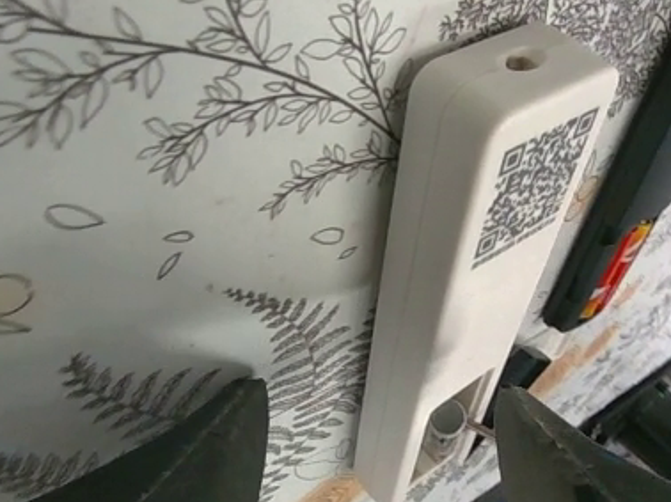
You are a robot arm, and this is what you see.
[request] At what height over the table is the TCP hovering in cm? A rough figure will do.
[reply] 2cm
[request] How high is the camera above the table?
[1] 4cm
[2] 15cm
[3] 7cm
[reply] 3
